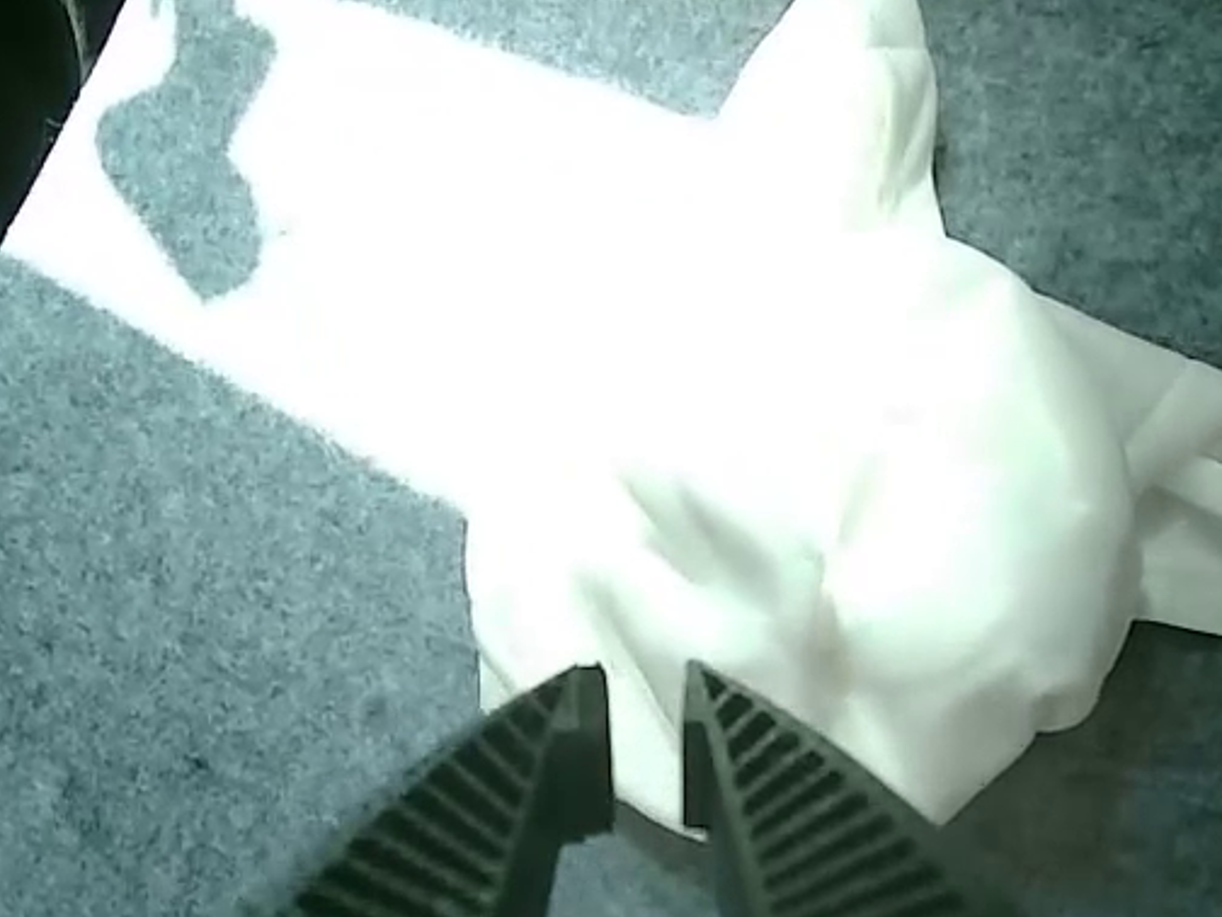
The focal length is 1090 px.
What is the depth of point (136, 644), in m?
0.336
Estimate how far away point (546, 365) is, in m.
0.311
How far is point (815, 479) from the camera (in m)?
0.224
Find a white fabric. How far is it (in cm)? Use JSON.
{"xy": [752, 428], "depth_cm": 22.6}
